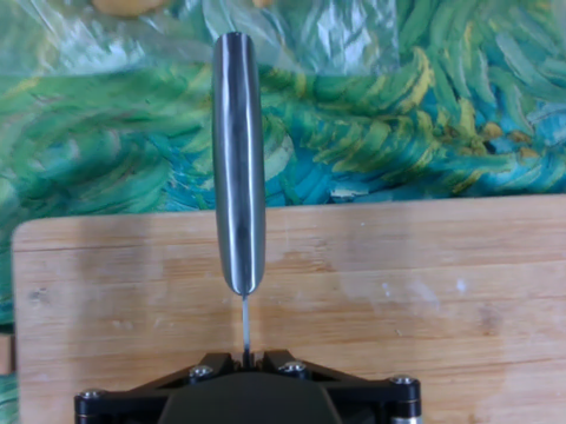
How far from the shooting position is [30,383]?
8.47 inches

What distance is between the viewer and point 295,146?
0.249m

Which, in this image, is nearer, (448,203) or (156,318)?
(156,318)

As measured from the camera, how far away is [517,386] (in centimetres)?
23.6

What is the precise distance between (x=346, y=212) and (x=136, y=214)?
0.125 m

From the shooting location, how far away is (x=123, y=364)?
0.219m

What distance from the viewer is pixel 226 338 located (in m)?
0.225

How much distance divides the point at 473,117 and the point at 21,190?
0.932 ft

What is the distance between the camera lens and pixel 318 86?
25.8cm

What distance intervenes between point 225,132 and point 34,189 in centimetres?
14.3

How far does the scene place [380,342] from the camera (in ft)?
0.761

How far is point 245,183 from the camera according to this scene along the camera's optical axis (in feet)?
0.532

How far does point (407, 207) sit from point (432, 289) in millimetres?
51

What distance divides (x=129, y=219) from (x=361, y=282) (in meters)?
0.143

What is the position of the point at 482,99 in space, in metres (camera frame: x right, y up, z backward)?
(0.132, 0.074, -0.272)

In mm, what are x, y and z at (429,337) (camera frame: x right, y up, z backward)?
(90, -76, -235)

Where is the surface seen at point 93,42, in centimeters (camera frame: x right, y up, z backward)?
(-11.3, 10.1, -24.7)

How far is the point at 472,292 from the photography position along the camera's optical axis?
0.788 ft

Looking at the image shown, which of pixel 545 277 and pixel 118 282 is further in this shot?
pixel 545 277

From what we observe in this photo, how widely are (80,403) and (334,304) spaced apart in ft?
0.508
